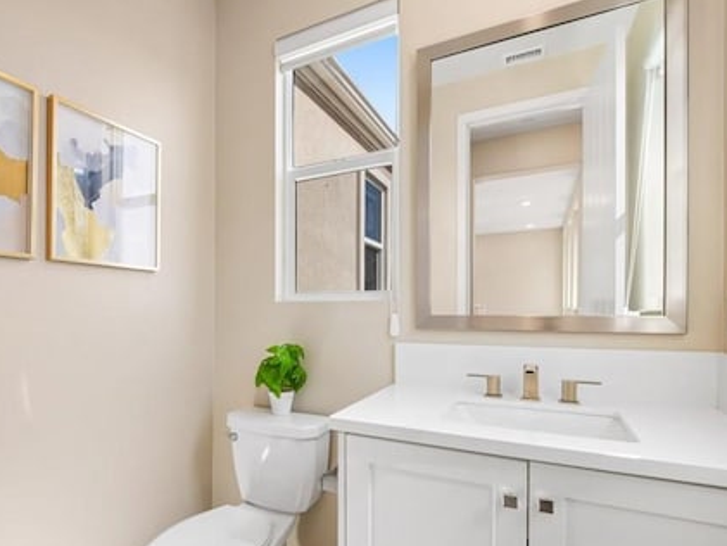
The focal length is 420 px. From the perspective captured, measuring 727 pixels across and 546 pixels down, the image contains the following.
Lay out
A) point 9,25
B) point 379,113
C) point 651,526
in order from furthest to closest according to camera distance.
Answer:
point 379,113, point 9,25, point 651,526

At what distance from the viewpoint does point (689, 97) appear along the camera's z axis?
1351mm

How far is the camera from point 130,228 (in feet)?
5.21

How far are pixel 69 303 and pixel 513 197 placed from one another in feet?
5.13

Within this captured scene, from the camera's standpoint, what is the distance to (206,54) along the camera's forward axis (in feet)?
6.68

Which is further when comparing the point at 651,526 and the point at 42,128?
the point at 42,128

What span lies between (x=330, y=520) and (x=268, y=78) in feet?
6.42

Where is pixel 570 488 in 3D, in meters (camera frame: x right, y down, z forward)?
(0.42, 0.44, 0.89)

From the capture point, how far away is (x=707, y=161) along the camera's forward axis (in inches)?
52.3

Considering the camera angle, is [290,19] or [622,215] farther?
[290,19]

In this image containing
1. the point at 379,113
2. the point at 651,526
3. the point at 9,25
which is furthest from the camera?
the point at 379,113

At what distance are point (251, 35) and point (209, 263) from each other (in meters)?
1.09

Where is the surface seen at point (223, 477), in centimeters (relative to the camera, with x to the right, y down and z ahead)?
(-68, 98, 191)

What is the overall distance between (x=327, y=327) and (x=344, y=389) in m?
0.27

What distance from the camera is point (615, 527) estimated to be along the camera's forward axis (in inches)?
33.8

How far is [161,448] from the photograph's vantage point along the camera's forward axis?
1.67 metres

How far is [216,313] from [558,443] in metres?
1.57

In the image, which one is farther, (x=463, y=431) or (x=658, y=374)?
(x=658, y=374)

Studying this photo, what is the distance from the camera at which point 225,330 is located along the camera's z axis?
198cm

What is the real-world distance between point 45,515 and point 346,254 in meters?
1.41

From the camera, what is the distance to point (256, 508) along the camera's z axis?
5.03 feet

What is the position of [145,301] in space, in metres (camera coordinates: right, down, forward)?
(-0.90, 0.12, 1.65)

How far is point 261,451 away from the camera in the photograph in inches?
60.9
